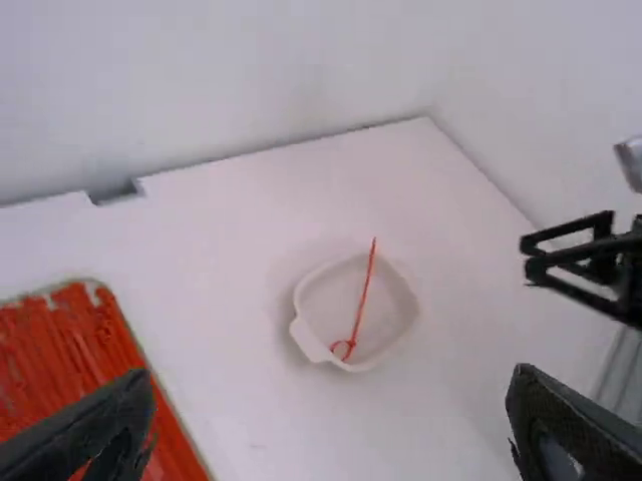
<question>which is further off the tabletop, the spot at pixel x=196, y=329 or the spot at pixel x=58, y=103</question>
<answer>the spot at pixel x=58, y=103</answer>
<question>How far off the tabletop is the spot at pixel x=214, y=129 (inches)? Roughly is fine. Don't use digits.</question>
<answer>two inches</answer>
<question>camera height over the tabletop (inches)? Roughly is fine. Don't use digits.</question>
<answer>eighteen inches</answer>
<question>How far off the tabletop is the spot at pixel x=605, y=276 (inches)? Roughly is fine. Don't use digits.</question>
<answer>eleven inches</answer>
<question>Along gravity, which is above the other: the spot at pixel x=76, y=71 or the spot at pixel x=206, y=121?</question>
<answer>the spot at pixel x=76, y=71</answer>
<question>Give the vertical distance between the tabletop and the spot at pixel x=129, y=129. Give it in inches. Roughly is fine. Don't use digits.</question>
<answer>three inches</answer>
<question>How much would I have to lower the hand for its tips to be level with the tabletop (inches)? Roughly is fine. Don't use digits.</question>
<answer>fourteen inches</answer>
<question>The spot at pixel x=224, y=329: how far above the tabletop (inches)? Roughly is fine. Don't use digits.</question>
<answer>zero inches</answer>
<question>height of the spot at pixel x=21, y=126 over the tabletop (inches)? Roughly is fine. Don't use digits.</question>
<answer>four inches</answer>
